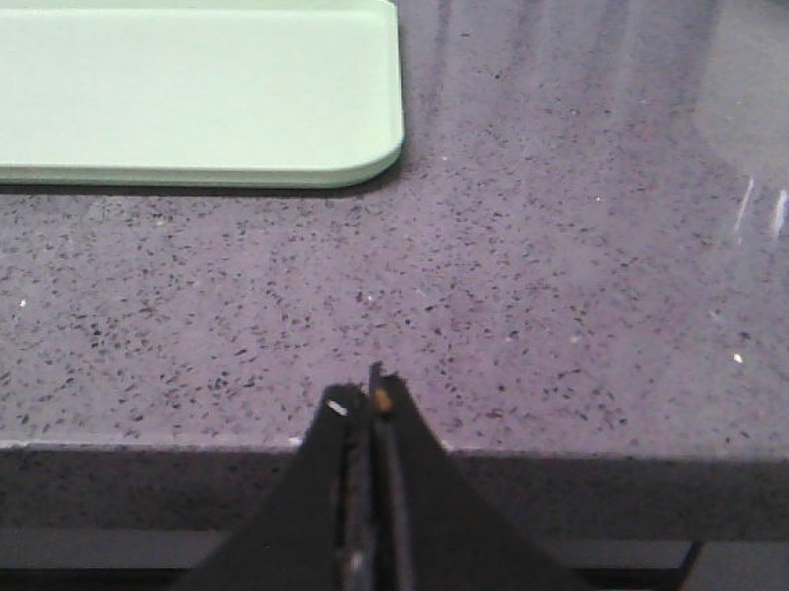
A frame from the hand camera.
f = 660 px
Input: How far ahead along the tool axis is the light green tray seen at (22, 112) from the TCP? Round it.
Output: In the gripper's forward direction, the gap from the tips to the light green tray measures 0.24 m.
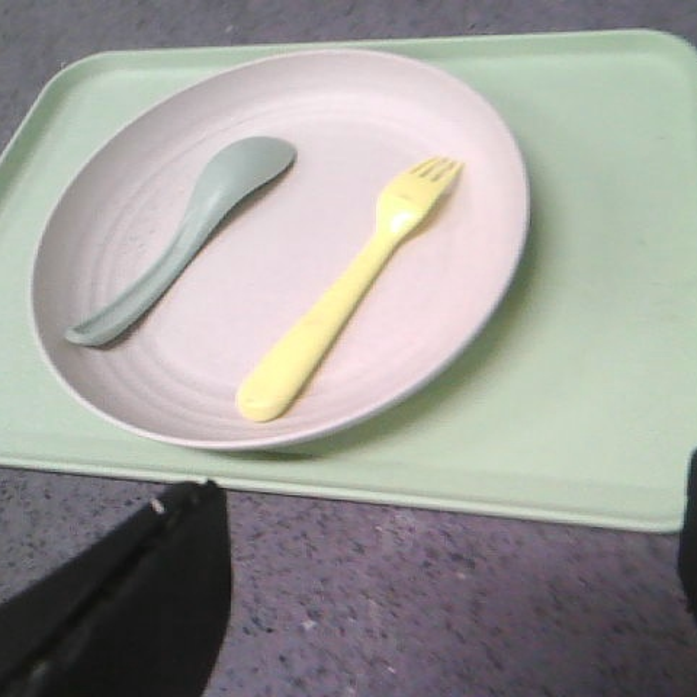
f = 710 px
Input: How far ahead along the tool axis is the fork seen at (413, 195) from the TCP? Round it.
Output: In the gripper's forward direction, the gap from the tips to the fork measures 0.23 m.
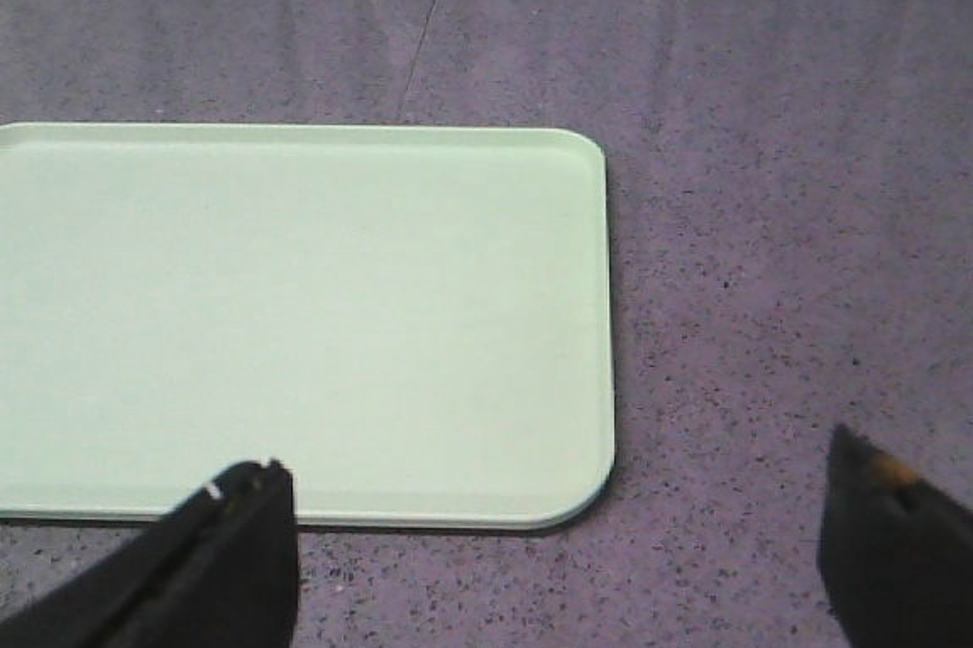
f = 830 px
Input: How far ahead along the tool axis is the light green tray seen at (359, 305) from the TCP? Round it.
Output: In the gripper's forward direction, the gap from the tips to the light green tray measures 0.26 m.
